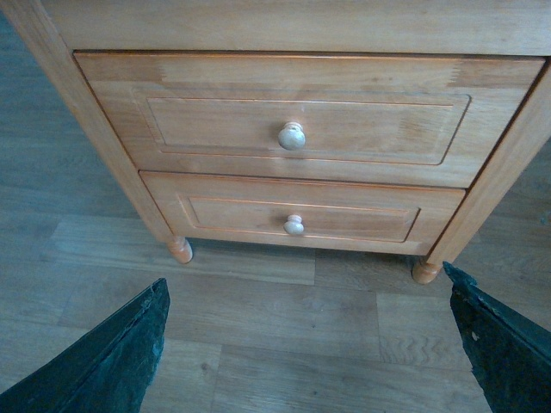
The remaining forward travel before the fingers are even with the drawer at [214, 120] is 24.8 centimeters.
With respect to the fingers, the drawer at [214, 120] is located on the left.
